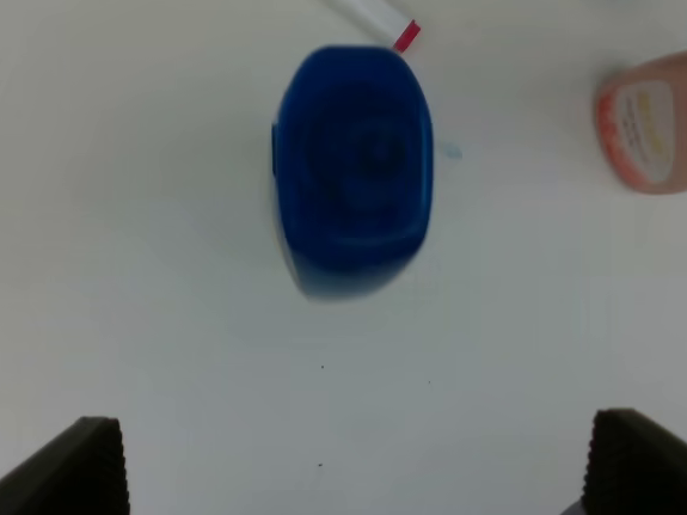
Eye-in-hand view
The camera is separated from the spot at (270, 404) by 0.301 metres.
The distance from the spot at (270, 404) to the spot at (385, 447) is 0.052 metres.
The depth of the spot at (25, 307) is 0.287 metres.
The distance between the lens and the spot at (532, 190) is 0.313 metres.
